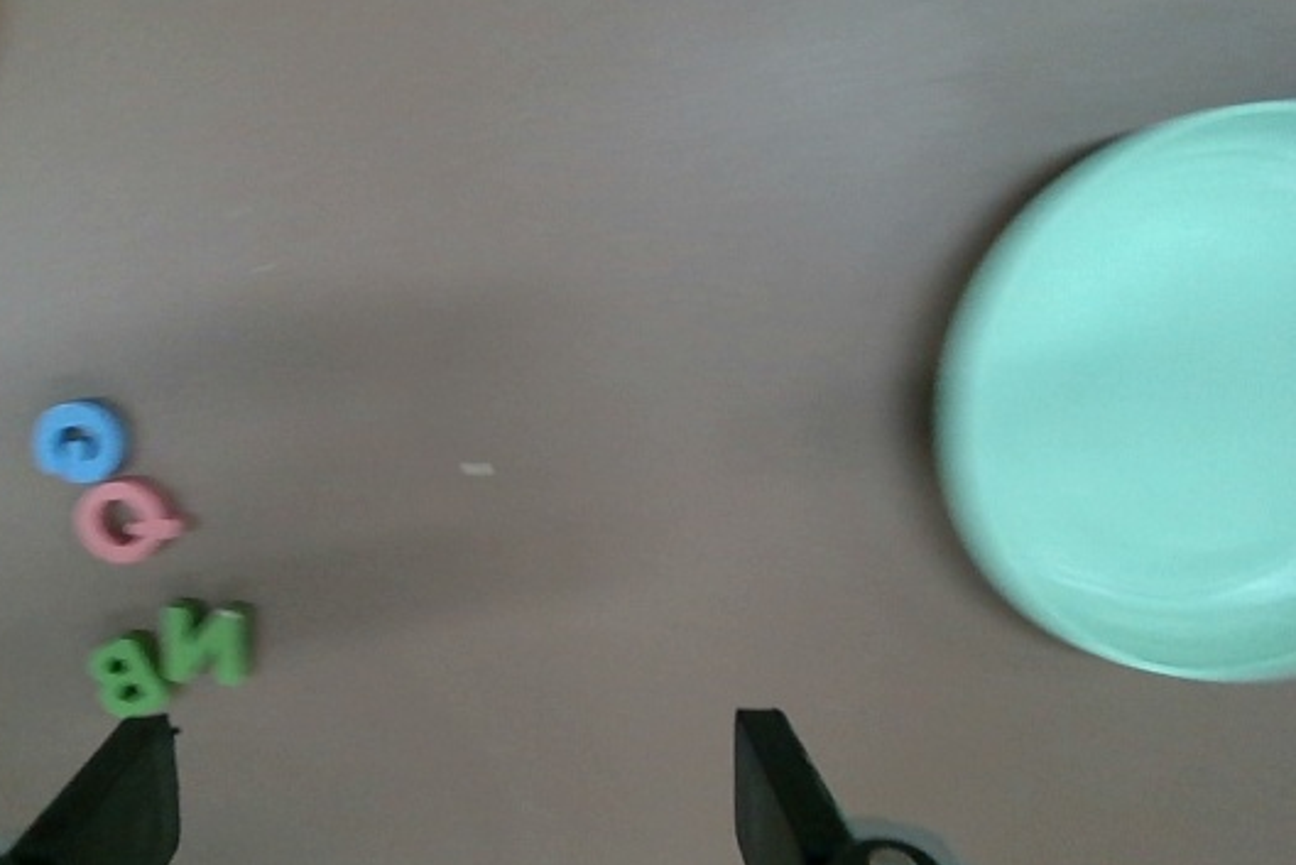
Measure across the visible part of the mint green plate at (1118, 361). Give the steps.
Physical size ≈ 17.9 cm
Edges: (1115, 143), (1115, 660)
Apparent size = 660 - 143 = 517 px
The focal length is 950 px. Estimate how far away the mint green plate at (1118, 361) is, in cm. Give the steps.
Distance from the camera = focal length * physical size / apparent size = 950 * 17.9 / 517 = 32.9 cm
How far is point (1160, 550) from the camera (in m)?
0.344
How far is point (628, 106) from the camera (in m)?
0.333
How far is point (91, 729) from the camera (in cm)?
38.0
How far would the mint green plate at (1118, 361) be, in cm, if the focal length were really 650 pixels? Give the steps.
Distance from the camera = focal length * physical size / apparent size = 650 * 17.9 / 517 = 22.5 cm
